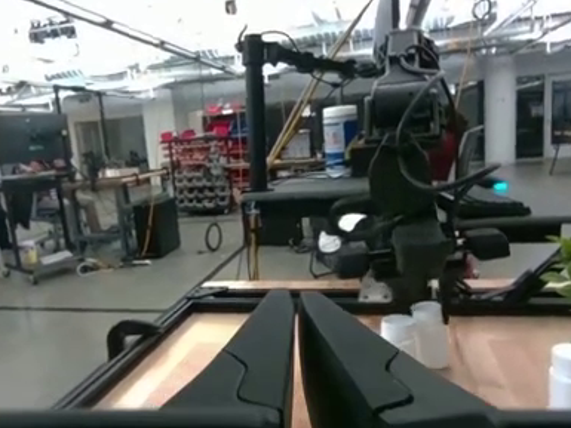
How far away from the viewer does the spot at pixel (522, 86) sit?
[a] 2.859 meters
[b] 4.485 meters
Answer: [b]
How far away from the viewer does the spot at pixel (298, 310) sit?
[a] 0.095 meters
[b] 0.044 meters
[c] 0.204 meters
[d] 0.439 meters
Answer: [a]
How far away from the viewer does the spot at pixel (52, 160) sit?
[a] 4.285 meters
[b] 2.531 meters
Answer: [a]
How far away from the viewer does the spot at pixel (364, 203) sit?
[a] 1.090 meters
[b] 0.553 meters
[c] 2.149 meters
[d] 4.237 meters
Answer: [b]
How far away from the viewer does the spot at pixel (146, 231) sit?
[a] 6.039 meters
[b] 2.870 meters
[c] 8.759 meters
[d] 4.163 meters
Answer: [d]
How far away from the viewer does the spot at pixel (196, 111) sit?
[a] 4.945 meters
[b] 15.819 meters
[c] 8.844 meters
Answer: [a]
